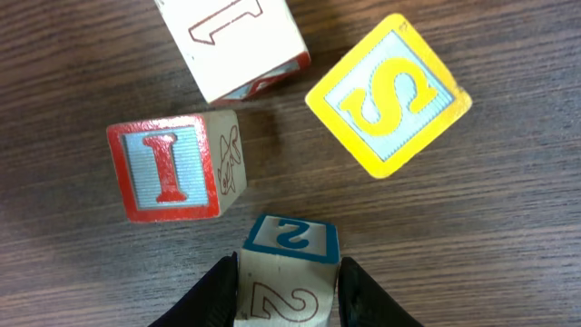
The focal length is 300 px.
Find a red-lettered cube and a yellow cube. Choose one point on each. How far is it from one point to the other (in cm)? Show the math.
Red-lettered cube: at (178, 158), depth ≈ 8.1 cm
Yellow cube: at (388, 99), depth ≈ 7.1 cm
Offset across the image ≈ 5.6 cm
Depth offset = 8.1 − 7.1 = 1.0 cm
Straight-line distance = √(offset across the image² + depth offset²) = √(5.6² + 1.0²) = 5.7 cm
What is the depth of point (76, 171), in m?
0.120
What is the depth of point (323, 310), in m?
0.083
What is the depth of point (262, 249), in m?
0.086
